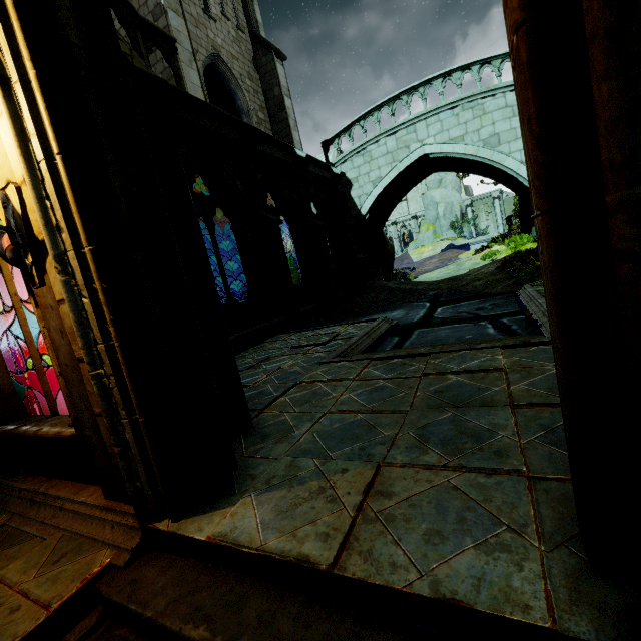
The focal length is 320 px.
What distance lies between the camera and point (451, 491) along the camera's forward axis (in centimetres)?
173

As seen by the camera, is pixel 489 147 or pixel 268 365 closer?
pixel 268 365

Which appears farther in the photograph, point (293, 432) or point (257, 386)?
point (257, 386)

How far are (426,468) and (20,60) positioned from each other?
323cm

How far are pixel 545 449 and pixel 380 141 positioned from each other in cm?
1507

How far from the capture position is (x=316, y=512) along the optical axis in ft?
5.80

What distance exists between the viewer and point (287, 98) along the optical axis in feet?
52.2

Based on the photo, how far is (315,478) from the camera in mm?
2076

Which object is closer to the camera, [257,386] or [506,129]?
[257,386]

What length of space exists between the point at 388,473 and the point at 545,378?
171cm

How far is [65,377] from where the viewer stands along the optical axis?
7.28ft

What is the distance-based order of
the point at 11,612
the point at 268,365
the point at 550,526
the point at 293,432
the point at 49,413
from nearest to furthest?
the point at 550,526, the point at 11,612, the point at 293,432, the point at 49,413, the point at 268,365

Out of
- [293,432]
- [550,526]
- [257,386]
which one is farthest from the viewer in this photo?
[257,386]

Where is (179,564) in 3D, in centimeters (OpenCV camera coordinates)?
(-82, 142, 187)

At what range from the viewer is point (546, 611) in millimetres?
1085

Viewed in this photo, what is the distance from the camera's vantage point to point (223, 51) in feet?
44.8

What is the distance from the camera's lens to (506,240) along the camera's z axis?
1594 centimetres

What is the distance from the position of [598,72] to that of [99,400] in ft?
8.35

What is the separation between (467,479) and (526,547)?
18.4 inches

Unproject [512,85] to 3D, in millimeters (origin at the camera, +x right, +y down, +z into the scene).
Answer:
(6990, -8559, 11680)

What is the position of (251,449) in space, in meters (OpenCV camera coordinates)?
(-0.59, 1.11, 2.75)

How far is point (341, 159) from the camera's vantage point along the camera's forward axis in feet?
49.1

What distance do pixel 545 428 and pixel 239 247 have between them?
868 centimetres
